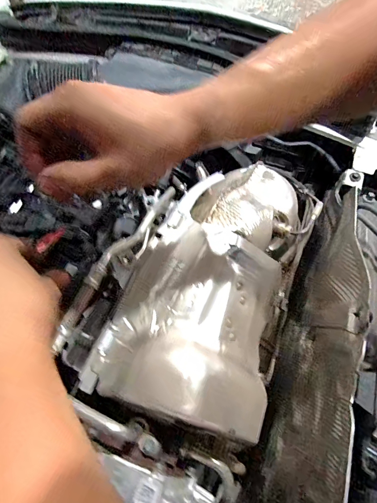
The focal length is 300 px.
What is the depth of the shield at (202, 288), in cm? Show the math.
Edges: (252, 165), (179, 421)
True span ≈ 32.2 cm
Span in pixels = √((252 − 179)² + (421 − 165)²) = 266 px
Depth = focal length × true span / span in pixels = 300 × 32.2 / 266 = 36.3 cm
